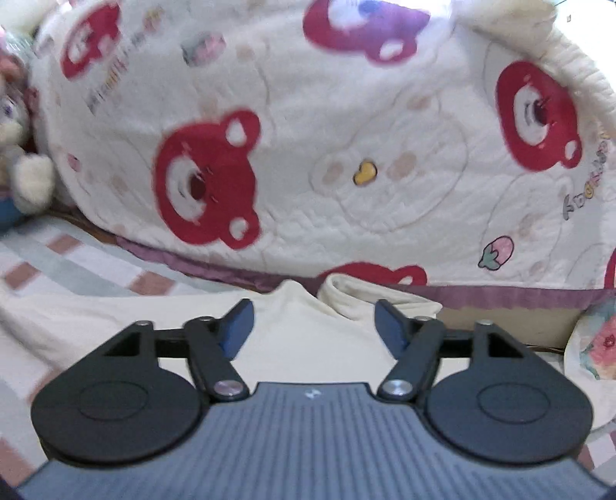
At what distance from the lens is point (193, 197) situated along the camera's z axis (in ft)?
1.581

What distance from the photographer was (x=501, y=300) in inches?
18.11

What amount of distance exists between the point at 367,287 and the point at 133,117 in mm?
534

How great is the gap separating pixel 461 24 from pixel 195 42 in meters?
0.467

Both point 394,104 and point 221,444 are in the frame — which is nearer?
point 221,444

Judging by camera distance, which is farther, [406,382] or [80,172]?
[80,172]

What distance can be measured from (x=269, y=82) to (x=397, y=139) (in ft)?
0.705

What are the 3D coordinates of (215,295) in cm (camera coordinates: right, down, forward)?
(-16.2, 9.5, 46.6)

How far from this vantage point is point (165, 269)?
1.596 ft

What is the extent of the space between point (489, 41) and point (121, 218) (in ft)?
2.600

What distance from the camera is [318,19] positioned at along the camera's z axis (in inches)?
14.67

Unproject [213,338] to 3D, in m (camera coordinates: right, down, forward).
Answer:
(-0.031, 0.032, 0.086)

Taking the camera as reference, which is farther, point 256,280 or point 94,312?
point 256,280

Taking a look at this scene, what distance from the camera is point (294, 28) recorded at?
0.378 m

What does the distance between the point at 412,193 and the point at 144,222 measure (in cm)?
50.3

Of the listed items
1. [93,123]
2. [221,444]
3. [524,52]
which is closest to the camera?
[221,444]

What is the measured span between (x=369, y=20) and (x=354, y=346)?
0.525 m

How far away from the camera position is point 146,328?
0.086 meters

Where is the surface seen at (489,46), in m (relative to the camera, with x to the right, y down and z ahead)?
(0.310, -0.336, 0.344)

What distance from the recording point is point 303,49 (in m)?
0.383

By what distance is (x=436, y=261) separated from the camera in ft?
1.521

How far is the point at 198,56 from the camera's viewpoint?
1.296 feet

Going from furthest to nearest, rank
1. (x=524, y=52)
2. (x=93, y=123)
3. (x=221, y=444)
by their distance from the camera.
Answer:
(x=93, y=123) → (x=524, y=52) → (x=221, y=444)
